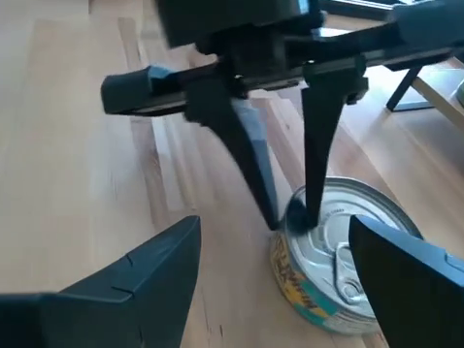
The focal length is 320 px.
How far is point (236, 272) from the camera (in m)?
0.17
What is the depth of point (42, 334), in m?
0.04
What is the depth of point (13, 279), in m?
0.14
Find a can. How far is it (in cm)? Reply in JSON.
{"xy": [312, 260], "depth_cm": 15.8}
